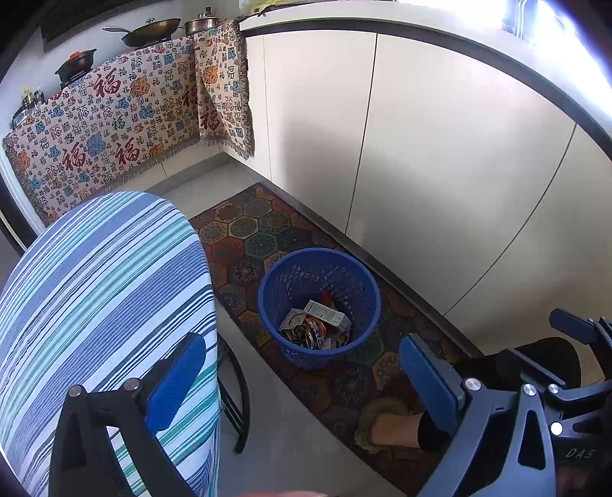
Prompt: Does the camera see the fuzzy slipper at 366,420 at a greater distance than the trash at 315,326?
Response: no

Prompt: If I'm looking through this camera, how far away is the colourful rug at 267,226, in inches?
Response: 38 inches

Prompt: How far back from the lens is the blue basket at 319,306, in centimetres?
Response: 68 centimetres

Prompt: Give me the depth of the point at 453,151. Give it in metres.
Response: 0.37 metres

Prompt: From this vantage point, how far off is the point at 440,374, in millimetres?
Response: 68 millimetres

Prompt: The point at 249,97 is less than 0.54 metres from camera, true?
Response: no

